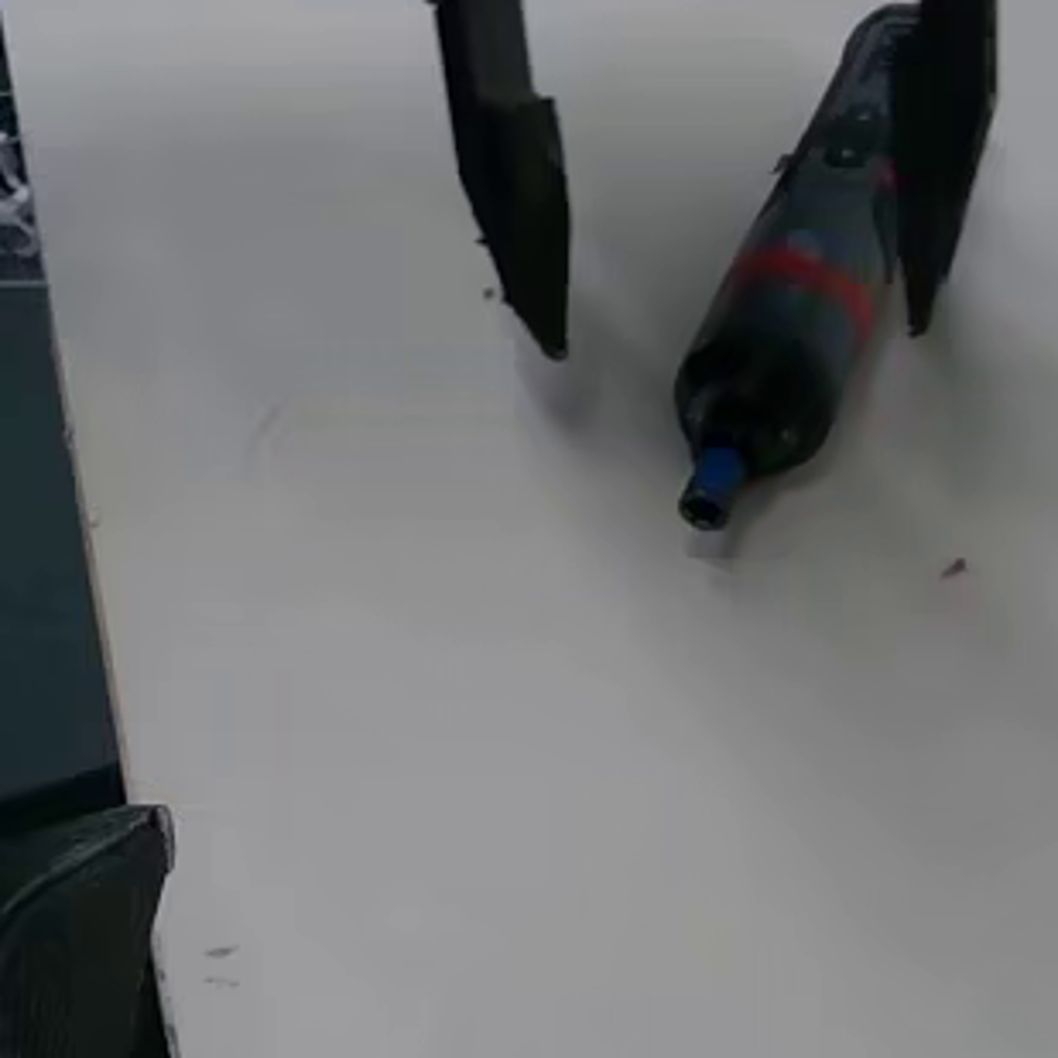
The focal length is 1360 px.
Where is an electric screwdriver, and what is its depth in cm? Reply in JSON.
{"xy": [792, 326], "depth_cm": 26.7}
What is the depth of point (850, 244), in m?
0.279
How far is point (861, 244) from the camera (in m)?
0.281
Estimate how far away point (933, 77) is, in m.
0.229
